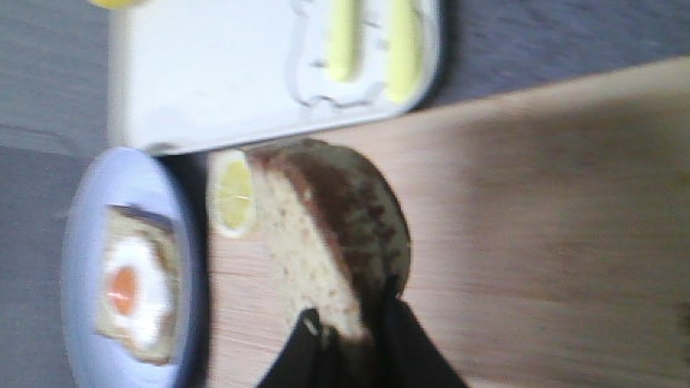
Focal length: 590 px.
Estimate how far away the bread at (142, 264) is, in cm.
43.3
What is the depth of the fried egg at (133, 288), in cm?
46.4
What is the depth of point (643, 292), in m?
0.208
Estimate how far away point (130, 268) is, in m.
0.438
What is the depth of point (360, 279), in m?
0.102
